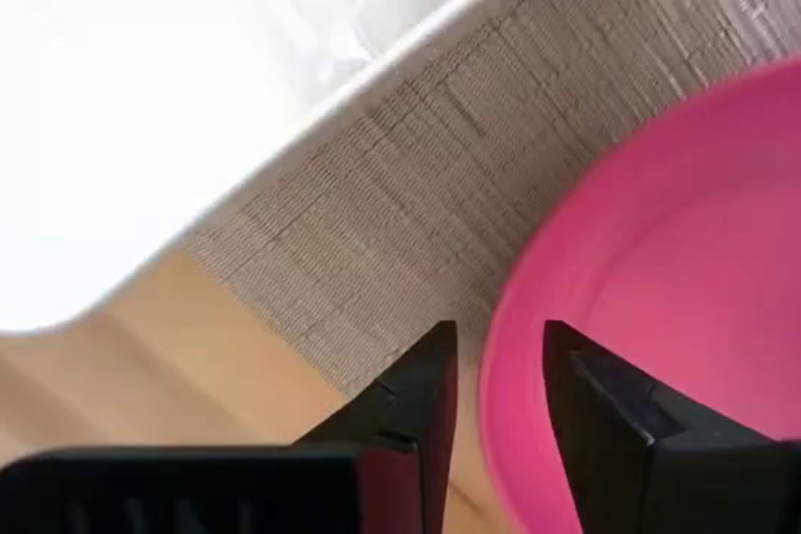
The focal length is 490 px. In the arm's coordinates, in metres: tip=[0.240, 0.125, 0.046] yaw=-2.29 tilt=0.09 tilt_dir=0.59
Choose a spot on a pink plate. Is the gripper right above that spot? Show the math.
Pink plate: at (732, 254)
Spot straight below the gripper: (512, 302)
Offset right in the picture: about 0.063 m
Offset up in the picture: about 0.011 m
Picture right, in the arm's axes = (cos(yaw), sin(yaw)) = (cos(-2.29), sin(-2.29)) = (-0.659, -0.752)
Picture up, in the arm's axes = (-sin(yaw), cos(yaw)) = (0.752, -0.659)
Move = offset right * picture right + offset up * picture up = 0.063 * (-0.659, -0.752) + 0.011 * (0.752, -0.659) = (-0.033, -0.055) m
Goal = tip + move = (0.240, 0.125) + (-0.033, -0.055) = (0.207, 0.070) m
Length of the move = sqrt((-0.033)^2 + (-0.055)^2) = 0.064 m
Lined up (within 0.02 m)? 0.064 >= 0.02, so no
